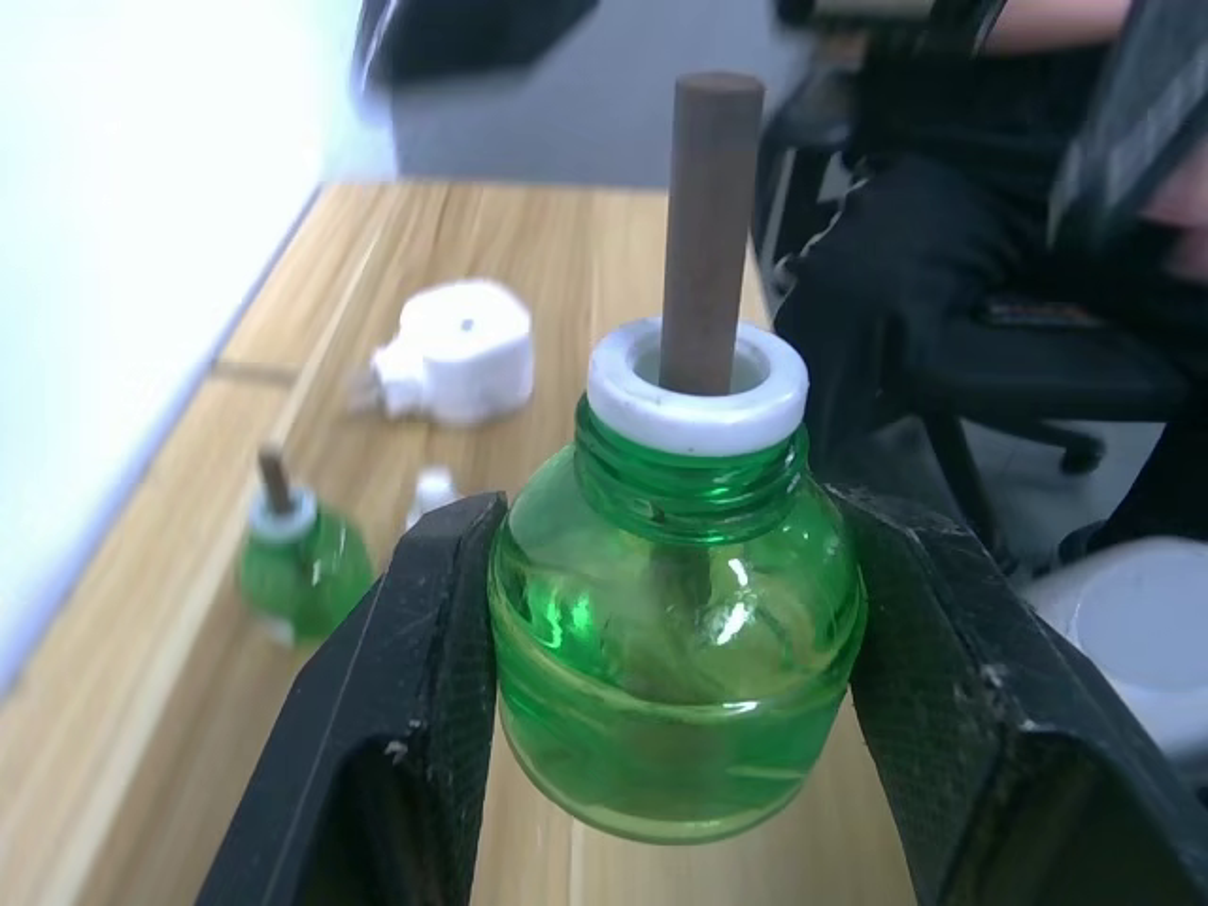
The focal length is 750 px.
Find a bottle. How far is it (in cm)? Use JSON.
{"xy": [676, 586], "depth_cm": 7.3}
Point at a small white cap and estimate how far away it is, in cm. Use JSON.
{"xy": [740, 423], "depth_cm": 6.6}
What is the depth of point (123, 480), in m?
0.33
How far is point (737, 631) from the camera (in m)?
0.07
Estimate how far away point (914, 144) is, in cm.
85.6
